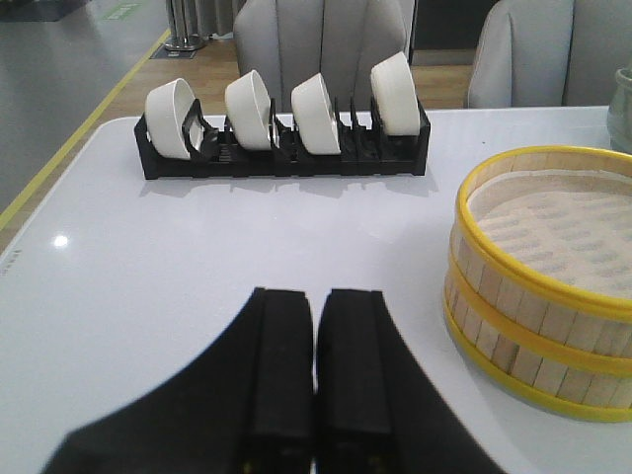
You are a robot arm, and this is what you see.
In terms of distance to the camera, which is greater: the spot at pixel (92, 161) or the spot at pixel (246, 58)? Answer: The spot at pixel (246, 58)
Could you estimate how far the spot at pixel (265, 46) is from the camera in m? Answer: Approximately 1.41 m
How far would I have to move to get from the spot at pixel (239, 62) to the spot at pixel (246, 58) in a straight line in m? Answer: Approximately 0.04 m
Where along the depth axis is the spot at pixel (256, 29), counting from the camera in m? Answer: Approximately 1.38 m
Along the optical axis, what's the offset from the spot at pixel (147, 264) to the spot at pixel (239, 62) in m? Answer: Approximately 0.90 m
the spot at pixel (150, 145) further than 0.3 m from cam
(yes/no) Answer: Yes
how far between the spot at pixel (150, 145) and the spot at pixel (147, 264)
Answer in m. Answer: Approximately 0.20 m
